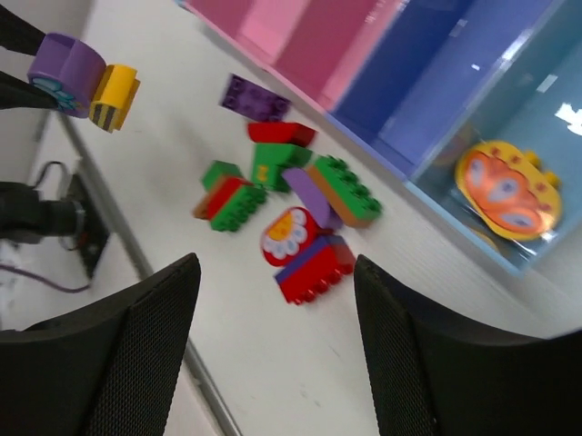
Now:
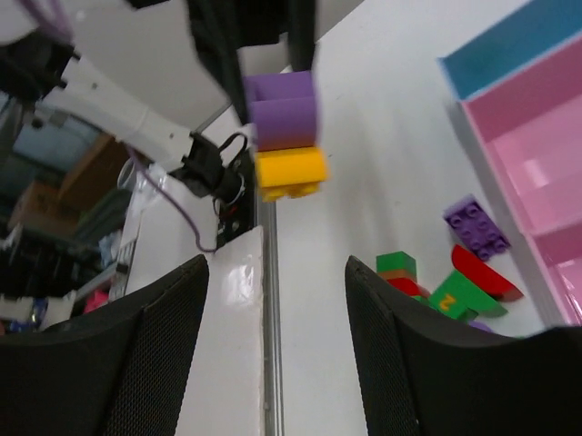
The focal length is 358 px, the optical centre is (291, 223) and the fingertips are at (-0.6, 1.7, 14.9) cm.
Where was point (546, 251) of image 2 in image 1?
[295, 76]
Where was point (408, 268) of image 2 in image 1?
[228, 171]
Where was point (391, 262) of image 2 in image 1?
[213, 175]
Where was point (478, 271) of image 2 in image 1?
[272, 131]
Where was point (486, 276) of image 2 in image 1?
[277, 130]
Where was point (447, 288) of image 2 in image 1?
[257, 161]
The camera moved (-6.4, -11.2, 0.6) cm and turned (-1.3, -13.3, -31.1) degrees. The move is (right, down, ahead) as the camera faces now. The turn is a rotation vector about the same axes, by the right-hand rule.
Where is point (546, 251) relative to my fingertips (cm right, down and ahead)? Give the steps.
In image 1: (295, 76)
Lens distortion: small
Without the rotation = (295, 76) rotated by (1.3, 13.3, 31.1) degrees = (460, 106)
Shift in y = 106 - 251 = -145 px
Pixels from centre = 106 - 223 = -117 px
Depth = (focal length · move down - pixels from centre · move ahead) / shift = (358 · (-11.2) - (-117) · 0.6) / (-145) = (-4009.6 - (-70.2)) / (-145) = -3939.4 / (-145) = 27.2 cm
Right of the camera ≈ 19.7 cm
Down from the camera ≈ 2.1 cm
From the fingertips = (right, down, depth) - fingertips = (19.7, 2.1, 27.2) - (-0.6, 1.7, 14.9) = (20.3, 0.4, 12.3) cm
Would closing now pinch that exact spot? no
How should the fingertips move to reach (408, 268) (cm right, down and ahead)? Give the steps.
In image 1: (228, 171)
Lens distortion: small
Without the rotation = (228, 171) rotated by (1.3, 13.3, 31.1) degrees = (346, 160)
Shift in y = 160 - 268 = -108 px
Pixels from centre = 160 - 223 = -63 px
Depth = (focal length · move down - pixels from centre · move ahead) / shift = (358 · (-11.2) - (-63) · 0.6) / (-108) = (-4009.6 - (-37.8)) / (-108) = -3971.8 / (-108) = 36.8 cm
Right of the camera ≈ 12.2 cm
Down from the camera ≈ 4.7 cm
From the fingertips = (right, down, depth) - fingertips = (12.2, 4.7, 36.8) - (-0.6, 1.7, 14.9) = (12.8, 3.0, 21.9) cm
Would closing now pinch that exact spot? no
